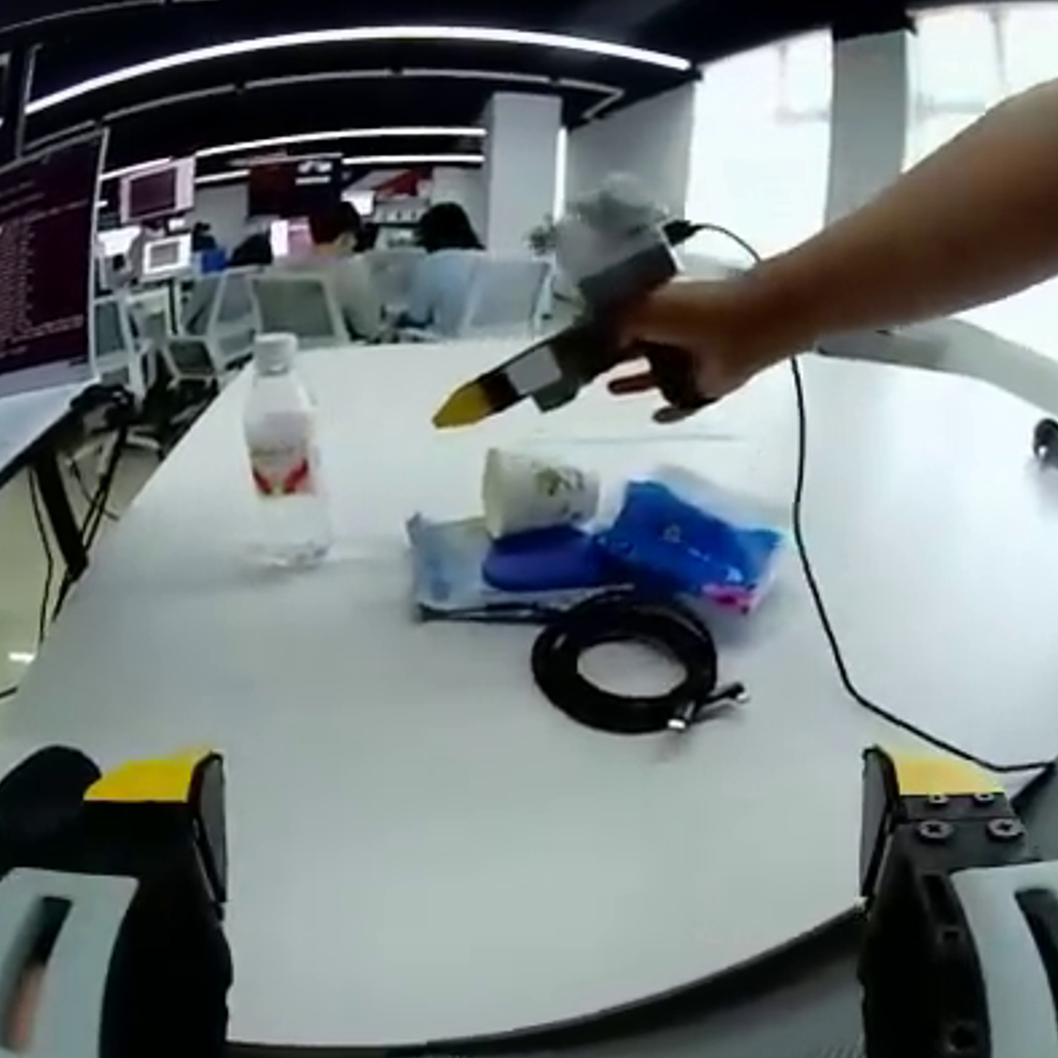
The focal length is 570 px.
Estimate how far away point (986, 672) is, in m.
0.322
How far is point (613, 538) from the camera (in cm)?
42.8
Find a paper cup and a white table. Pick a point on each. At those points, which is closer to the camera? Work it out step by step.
Paper cup: pixel (538, 492), depth ≈ 43.2 cm
White table: pixel (417, 825), depth ≈ 24.2 cm
Compare the depths: 24.2 < 43.2
Answer: white table
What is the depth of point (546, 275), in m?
2.292
